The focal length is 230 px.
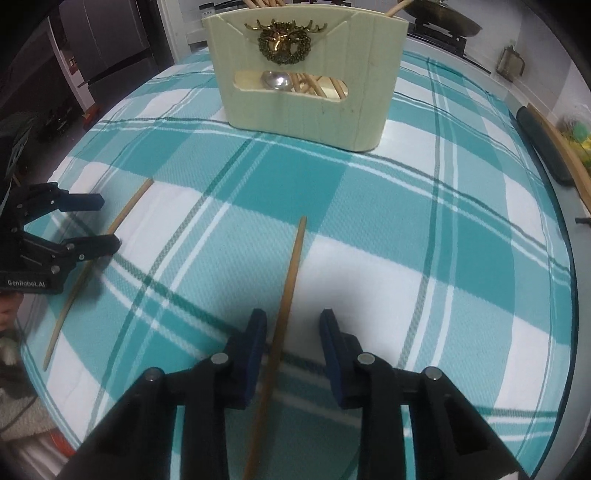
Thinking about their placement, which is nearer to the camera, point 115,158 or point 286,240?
point 286,240

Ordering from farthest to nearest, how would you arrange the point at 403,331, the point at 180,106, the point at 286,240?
1. the point at 180,106
2. the point at 286,240
3. the point at 403,331

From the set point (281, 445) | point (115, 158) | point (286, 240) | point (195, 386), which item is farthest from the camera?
point (115, 158)

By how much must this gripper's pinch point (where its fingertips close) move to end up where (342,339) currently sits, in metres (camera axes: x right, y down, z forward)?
(0.021, 0.000, -0.037)

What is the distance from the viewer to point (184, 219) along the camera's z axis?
148 millimetres

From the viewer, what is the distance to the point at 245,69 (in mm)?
129

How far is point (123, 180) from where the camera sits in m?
0.175

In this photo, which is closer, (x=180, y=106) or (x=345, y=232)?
(x=345, y=232)

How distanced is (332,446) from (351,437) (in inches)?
0.45

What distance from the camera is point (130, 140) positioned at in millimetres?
206

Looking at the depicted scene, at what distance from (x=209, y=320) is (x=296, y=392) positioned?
62mm

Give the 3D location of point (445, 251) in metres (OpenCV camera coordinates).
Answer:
(0.106, -0.003, 0.131)

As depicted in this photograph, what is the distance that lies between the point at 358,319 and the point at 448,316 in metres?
0.061

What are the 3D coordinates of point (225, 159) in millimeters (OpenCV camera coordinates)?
(-55, -80, 172)

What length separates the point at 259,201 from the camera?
0.152 meters

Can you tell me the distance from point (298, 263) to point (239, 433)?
0.105m

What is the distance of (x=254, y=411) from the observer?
0.324 feet

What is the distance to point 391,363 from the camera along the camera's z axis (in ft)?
0.347

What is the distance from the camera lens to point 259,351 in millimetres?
91

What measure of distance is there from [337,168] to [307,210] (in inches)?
1.82

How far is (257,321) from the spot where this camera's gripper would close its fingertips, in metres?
0.033

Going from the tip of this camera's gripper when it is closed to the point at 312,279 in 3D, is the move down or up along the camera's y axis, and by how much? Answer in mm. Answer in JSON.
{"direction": "up", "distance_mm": 23}

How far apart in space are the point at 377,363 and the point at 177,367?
0.107 m

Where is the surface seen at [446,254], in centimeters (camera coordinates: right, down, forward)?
(10.5, 0.0, 12.9)

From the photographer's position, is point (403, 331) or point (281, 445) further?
point (403, 331)

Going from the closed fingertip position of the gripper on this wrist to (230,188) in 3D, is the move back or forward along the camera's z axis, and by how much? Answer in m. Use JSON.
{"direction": "forward", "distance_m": 0.029}

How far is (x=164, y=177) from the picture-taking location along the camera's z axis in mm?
169
